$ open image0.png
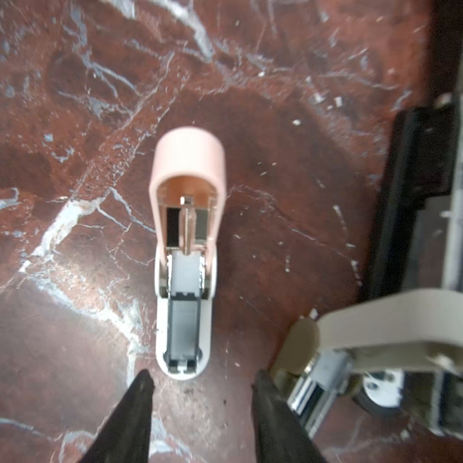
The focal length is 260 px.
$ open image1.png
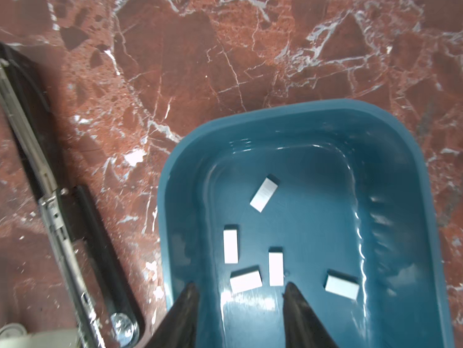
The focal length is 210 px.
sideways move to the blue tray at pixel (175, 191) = 4 centimetres left
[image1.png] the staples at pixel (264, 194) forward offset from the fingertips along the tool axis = 10 centimetres
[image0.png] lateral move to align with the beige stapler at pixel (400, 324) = 7 centimetres right
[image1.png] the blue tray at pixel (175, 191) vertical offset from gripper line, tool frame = 1 centimetre up
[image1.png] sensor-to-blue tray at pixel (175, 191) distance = 14 centimetres
